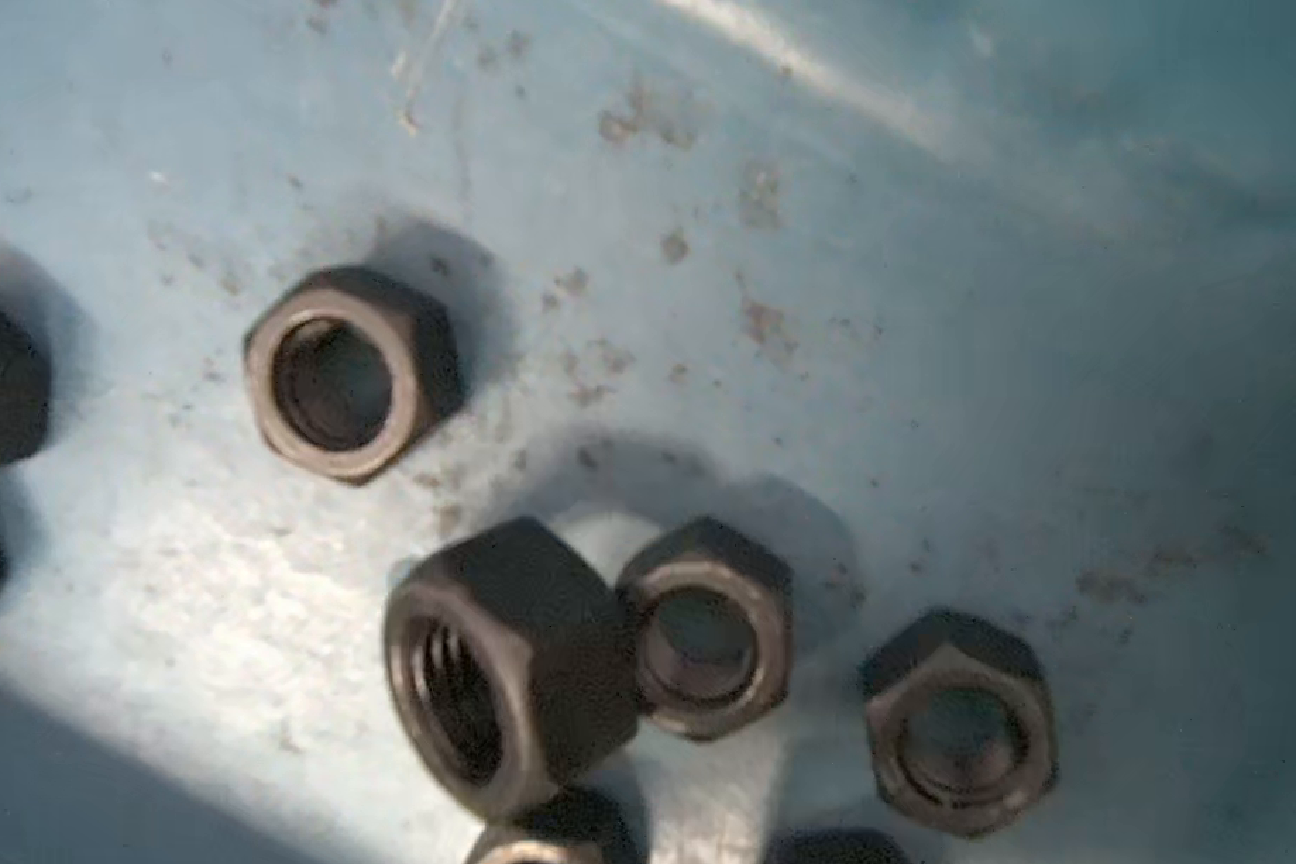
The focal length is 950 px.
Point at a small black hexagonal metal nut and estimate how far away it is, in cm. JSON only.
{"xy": [952, 678], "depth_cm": 8.9}
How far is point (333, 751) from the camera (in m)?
0.109
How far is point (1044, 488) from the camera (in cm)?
9.3
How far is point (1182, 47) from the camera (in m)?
0.084
